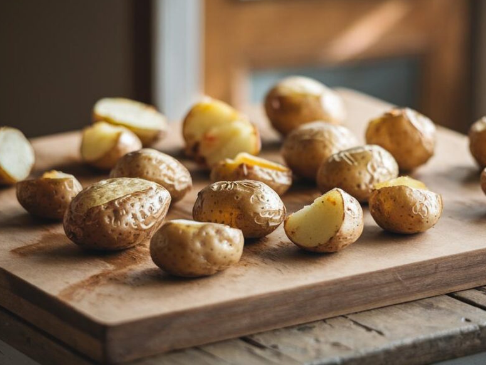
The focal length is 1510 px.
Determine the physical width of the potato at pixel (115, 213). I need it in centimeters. ~4.5 centimeters
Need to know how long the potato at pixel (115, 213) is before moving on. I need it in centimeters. ~7.1 centimeters
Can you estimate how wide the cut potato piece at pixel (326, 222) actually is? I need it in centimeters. ~3.6 centimeters
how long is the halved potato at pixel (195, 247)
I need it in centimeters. ~5.7 centimeters
